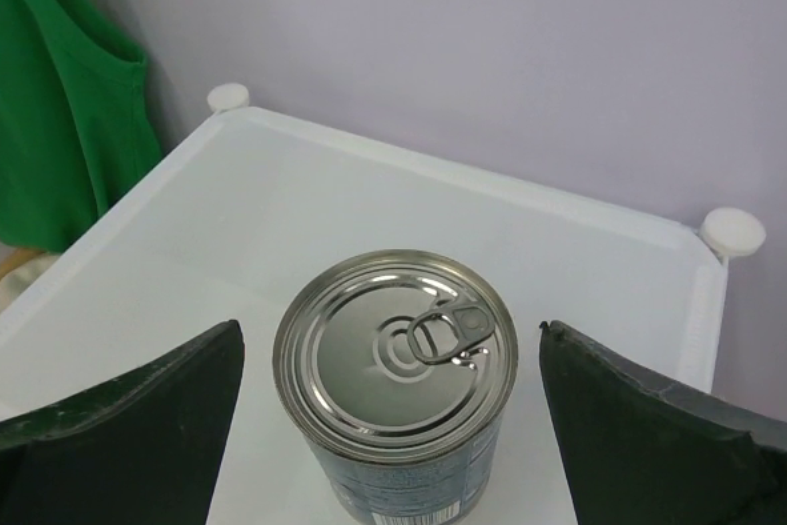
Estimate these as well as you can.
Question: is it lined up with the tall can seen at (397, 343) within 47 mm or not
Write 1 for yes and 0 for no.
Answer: 1

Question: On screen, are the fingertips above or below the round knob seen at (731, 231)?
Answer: The fingertips appear below the round knob seen at (731, 231) in the photo.

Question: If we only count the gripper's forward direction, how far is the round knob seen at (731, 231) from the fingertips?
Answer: The round knob seen at (731, 231) is 14.8 cm ahead.

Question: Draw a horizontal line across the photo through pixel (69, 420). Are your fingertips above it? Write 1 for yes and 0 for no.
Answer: 1.

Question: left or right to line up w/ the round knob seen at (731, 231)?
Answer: Looks like right.

